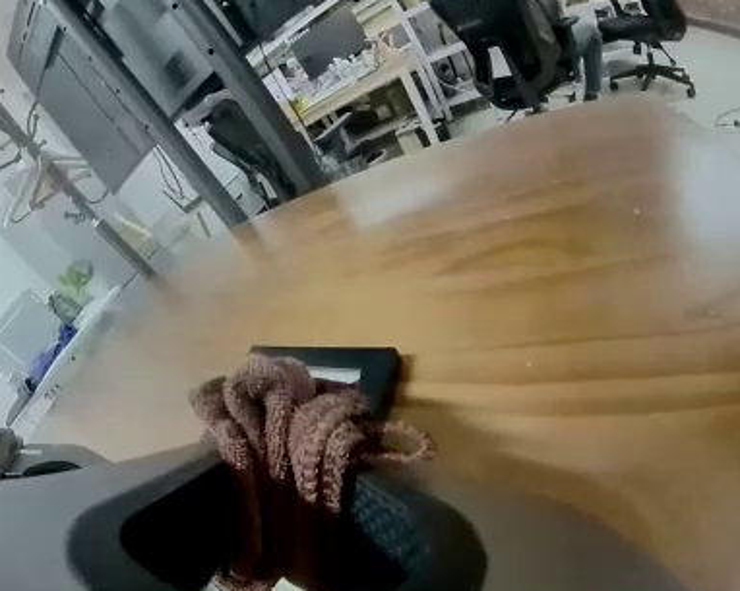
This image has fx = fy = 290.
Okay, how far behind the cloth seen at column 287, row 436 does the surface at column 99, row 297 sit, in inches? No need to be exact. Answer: 29 inches
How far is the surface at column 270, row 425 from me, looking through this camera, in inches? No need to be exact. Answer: 3 inches
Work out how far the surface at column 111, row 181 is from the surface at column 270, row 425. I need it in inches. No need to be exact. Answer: 40 inches
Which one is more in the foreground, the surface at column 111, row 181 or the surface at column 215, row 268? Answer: the surface at column 215, row 268
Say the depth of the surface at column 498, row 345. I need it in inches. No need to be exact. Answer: 6 inches
